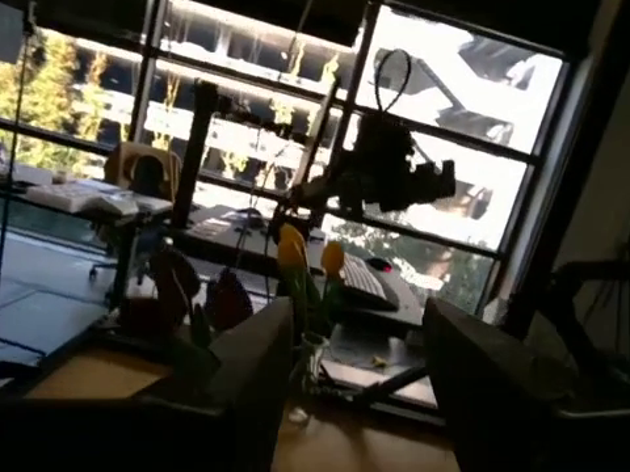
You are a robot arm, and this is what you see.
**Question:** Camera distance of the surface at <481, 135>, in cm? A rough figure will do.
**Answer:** About 348 cm from the camera.

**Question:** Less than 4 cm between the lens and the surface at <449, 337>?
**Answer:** no

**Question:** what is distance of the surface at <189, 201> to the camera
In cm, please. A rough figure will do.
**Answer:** It's roughly 118 cm from the lens.

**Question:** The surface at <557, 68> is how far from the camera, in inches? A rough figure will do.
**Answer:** Roughly 132 in from the viewpoint.

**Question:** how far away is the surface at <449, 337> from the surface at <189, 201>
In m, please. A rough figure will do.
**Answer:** 1.15 m or so.

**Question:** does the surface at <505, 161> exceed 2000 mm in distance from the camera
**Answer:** yes

